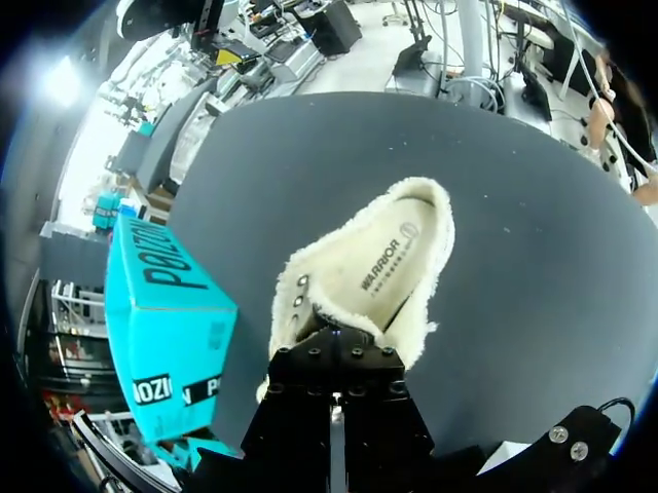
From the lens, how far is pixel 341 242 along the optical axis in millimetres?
144

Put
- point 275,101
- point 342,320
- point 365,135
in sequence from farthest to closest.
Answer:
point 275,101 > point 365,135 > point 342,320

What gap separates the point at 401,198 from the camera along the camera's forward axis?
0.171 meters

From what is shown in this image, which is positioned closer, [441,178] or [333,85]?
[441,178]

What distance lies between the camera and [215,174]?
15.08 inches

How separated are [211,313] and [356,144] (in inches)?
11.13

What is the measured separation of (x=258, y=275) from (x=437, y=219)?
0.224 metres

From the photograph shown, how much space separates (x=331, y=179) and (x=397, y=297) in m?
0.168

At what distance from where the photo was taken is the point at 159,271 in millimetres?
232

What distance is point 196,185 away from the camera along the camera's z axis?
0.414 meters

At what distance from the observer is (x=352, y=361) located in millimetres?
79

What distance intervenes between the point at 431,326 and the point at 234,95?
3100 millimetres

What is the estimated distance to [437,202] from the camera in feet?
0.498

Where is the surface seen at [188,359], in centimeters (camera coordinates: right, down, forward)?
(-19.4, 14.2, 21.3)

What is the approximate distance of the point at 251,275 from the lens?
0.919 ft

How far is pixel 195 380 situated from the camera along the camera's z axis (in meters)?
0.230

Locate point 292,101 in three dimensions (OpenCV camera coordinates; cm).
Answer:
(-8.0, -28.4, 33.1)

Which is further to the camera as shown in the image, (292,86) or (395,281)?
(292,86)

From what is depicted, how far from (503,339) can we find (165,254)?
482 mm

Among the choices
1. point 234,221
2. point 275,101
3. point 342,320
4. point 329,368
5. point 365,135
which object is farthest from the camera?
point 275,101

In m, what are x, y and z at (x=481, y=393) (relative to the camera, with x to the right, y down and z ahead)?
(0.143, 0.138, 0.141)

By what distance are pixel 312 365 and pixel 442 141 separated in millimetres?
252

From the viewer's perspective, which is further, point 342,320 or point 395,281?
point 395,281
